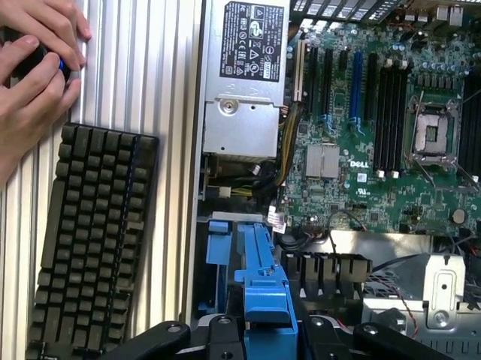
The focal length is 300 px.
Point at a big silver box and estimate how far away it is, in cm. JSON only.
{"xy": [241, 124], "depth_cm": 25.3}
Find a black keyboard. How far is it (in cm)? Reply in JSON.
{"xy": [102, 184], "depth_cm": 38.2}
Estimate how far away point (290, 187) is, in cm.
40.7
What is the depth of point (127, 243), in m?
0.383
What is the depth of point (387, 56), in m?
0.406
